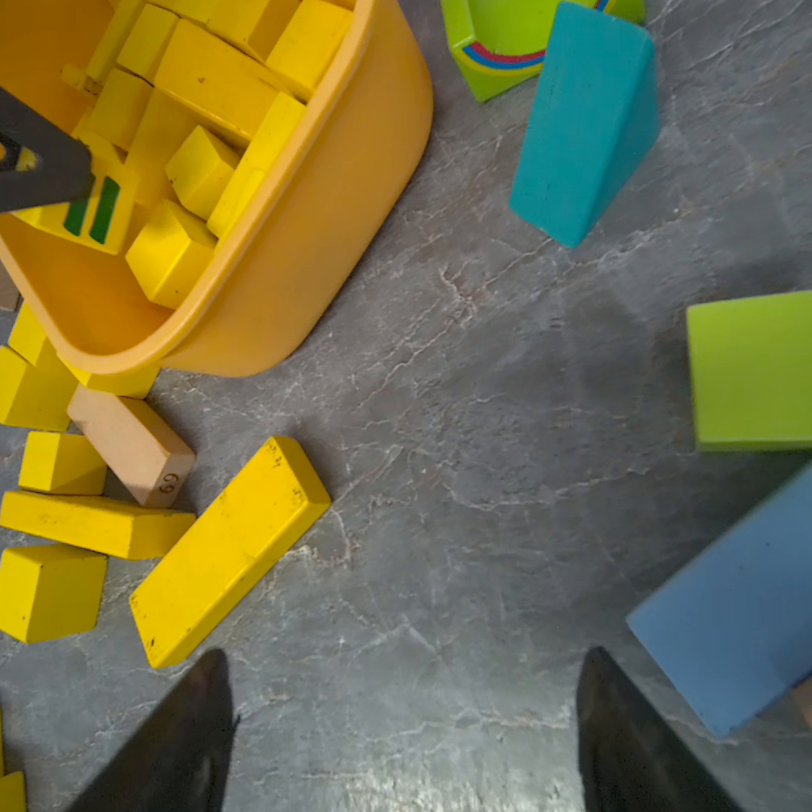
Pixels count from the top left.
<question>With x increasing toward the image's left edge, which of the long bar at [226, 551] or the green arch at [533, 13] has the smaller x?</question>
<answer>the green arch</answer>
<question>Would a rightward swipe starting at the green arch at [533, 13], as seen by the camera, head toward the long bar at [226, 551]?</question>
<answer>no</answer>
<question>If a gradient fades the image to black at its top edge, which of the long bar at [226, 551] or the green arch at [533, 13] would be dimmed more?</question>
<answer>the green arch</answer>
